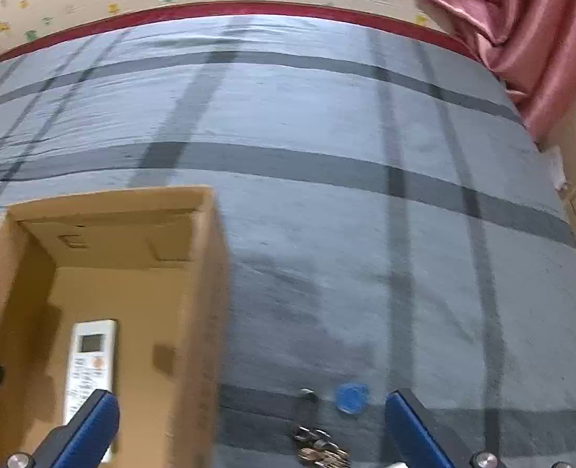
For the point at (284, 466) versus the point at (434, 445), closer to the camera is the point at (434, 445).
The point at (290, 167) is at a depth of 408 millimeters.
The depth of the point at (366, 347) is 283 millimeters.
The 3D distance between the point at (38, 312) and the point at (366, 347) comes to 347 millimeters.
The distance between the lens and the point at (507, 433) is 232 millimeters.
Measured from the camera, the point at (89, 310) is 285 millimeters away.
